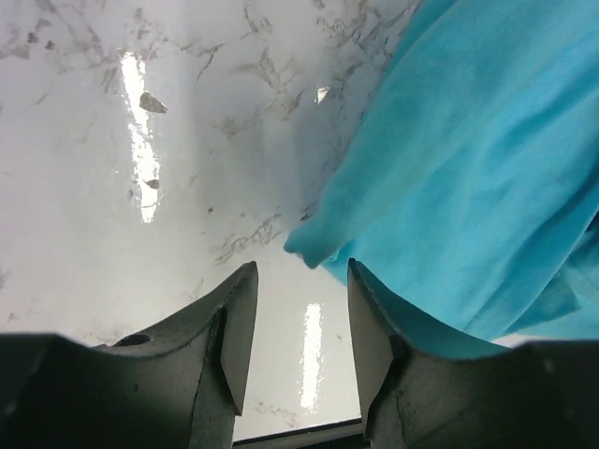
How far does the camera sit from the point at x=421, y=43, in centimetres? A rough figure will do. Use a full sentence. From the lens, the point at x=421, y=43 is about 13 cm away.
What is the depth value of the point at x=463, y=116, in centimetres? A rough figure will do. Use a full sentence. The z-distance from the camera to the point at x=463, y=116 is 13 cm.
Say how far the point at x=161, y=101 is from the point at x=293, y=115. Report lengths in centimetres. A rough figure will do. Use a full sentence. distance from the point at x=161, y=101 to the point at x=293, y=115 is roughly 5 cm
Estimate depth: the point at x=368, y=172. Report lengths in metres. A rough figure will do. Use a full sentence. The point at x=368, y=172 appears at a camera distance of 0.13 m.
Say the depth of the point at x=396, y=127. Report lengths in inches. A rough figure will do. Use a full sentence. Relative to the camera, the point at x=396, y=127 sits at a depth of 5 in.
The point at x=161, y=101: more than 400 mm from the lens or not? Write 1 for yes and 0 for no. 0
